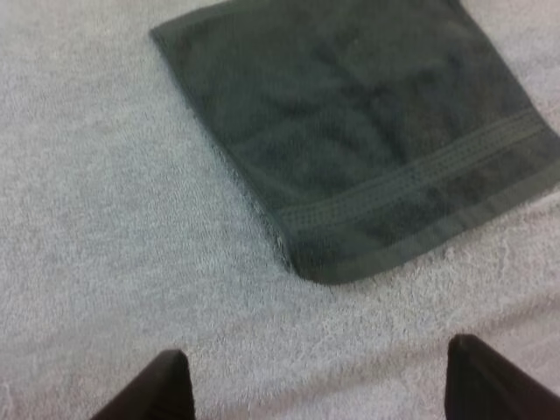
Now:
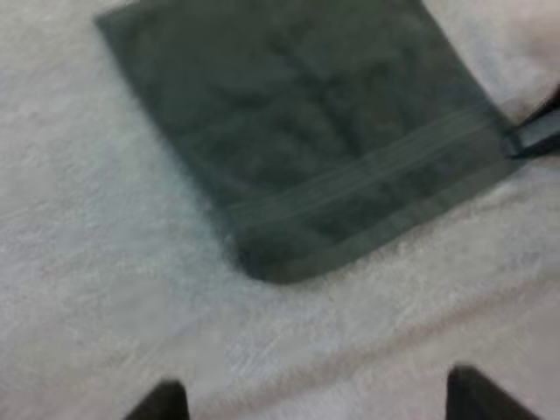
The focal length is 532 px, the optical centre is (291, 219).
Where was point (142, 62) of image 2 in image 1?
[198, 74]
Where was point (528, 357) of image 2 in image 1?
out of view
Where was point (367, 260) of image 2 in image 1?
[415, 263]
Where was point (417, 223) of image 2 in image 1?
[464, 227]
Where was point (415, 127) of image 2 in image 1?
[460, 133]
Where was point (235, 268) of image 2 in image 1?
[286, 268]
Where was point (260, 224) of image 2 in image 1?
[309, 226]
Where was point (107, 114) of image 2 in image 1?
[166, 123]
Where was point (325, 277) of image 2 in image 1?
[373, 278]
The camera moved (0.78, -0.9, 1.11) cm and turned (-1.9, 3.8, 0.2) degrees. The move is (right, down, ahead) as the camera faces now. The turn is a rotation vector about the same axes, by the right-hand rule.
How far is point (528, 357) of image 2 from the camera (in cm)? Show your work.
Match in image 1: out of view, so can't triangulate
Depth by eye ≈ 30.7 cm
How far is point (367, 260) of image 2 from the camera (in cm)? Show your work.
Match in image 1: (415, 263)
Lens distortion: small
Without the rotation = (415, 263) rotated by (1.9, -3.8, -0.2) degrees = (378, 244)
Parallax in y = 244 - 260 = -16 px
Pixels from centre = 244 - 219 = 25 px
Depth = (focal length × move down - pixels from centre × move ahead) / parallax = (532 × (-0.9) - 25 × 1.11) / (-16) = (-478.8 - 27.75) / (-16) = -506.55 / (-16) = 31.7 cm
